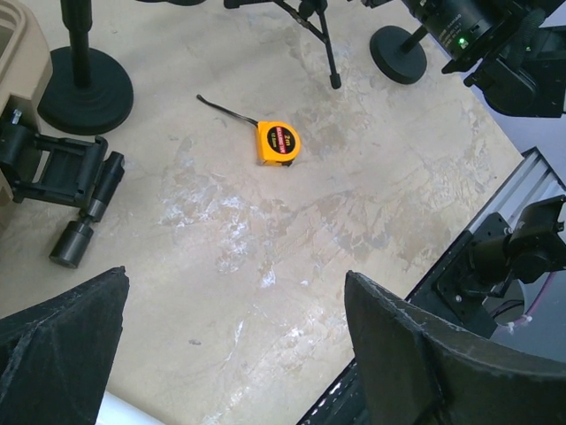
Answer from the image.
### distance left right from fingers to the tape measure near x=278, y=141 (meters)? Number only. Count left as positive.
-0.036

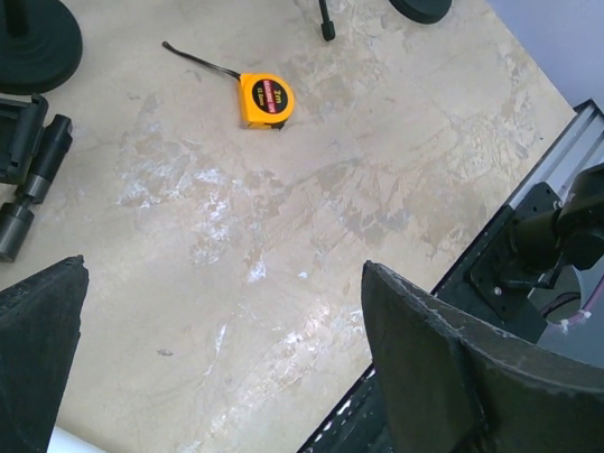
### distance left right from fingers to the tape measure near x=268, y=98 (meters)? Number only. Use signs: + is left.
-0.027

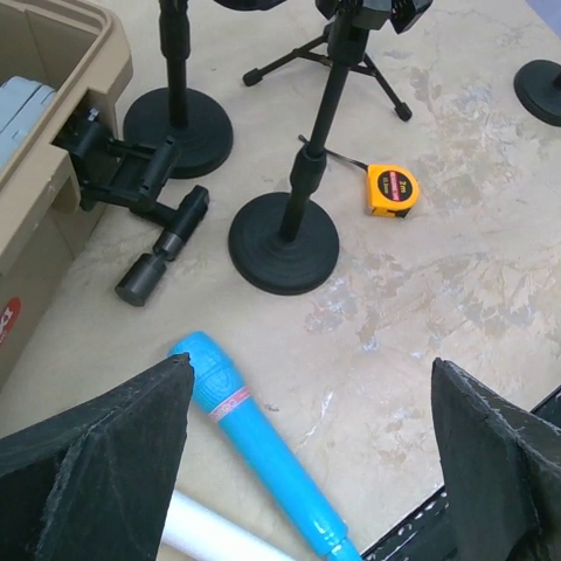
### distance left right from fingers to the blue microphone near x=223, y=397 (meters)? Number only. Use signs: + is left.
+0.083

